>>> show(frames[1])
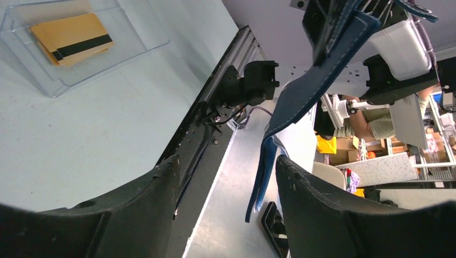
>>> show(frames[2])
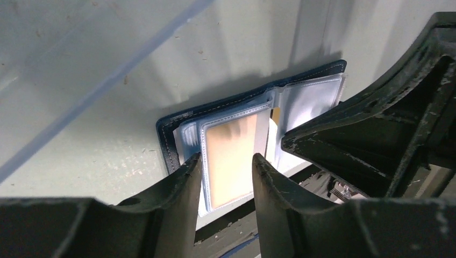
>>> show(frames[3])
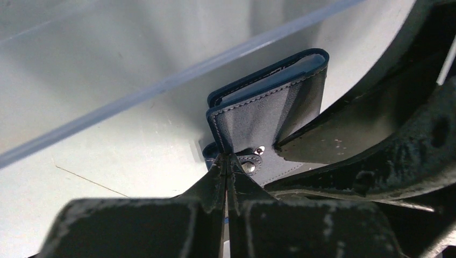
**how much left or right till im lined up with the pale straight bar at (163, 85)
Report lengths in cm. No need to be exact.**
left: 3cm

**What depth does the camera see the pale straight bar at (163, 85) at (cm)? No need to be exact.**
~11cm

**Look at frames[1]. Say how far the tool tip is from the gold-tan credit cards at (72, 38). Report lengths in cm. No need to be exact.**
~32cm

